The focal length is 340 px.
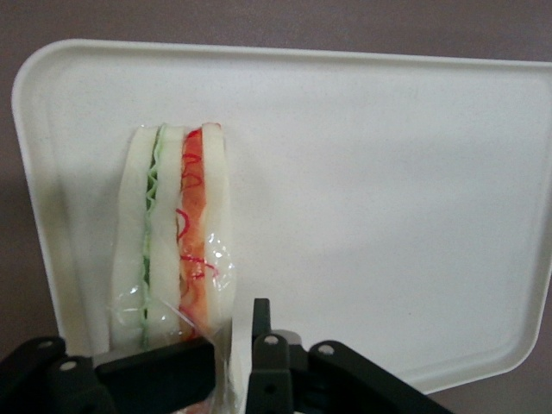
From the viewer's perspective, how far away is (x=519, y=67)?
24.5 cm

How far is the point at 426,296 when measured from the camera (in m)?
0.27

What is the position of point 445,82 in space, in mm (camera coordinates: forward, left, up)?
(231, -116, 90)

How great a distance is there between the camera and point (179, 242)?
0.14 m

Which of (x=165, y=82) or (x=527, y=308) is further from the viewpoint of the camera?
(x=527, y=308)

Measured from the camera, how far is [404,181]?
0.786 ft

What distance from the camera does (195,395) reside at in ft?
0.28

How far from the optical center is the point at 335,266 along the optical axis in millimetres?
240

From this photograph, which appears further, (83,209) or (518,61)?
(518,61)

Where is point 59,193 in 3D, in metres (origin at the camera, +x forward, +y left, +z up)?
(0.181, 0.119, 0.010)

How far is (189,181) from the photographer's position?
0.466ft

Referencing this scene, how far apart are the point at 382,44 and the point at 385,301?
0.604ft

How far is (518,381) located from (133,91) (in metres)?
0.42

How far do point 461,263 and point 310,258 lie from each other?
0.13 meters

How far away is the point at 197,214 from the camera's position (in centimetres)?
13.8

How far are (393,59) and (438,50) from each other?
37 millimetres

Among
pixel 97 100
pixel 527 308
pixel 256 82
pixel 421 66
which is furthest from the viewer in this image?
pixel 527 308

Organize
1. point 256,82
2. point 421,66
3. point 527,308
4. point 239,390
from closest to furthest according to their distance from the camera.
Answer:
1. point 239,390
2. point 256,82
3. point 421,66
4. point 527,308

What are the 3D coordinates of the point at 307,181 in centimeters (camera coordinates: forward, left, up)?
(21.9, -1.9, 2.0)

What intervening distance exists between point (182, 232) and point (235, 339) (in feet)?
0.15

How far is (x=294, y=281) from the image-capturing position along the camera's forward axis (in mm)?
234

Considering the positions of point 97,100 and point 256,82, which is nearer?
point 97,100

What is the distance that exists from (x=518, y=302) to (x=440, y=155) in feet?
0.56
